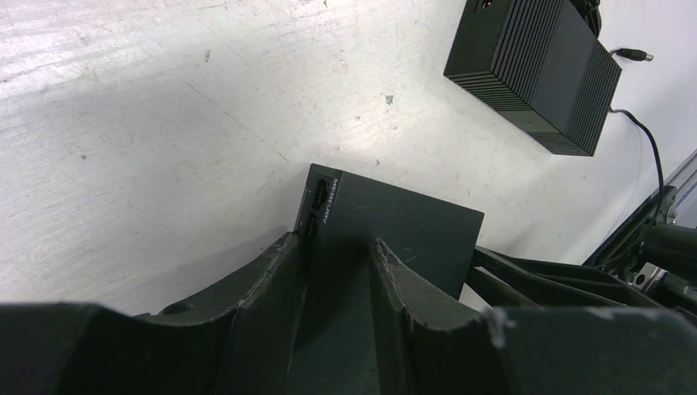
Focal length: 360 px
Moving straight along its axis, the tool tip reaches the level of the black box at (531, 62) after 9.6 centimeters.
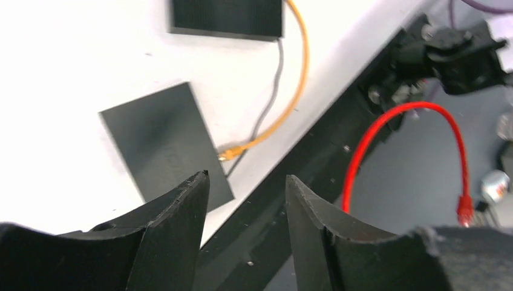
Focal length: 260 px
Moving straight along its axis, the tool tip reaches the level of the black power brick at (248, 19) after 23.6 centimeters.
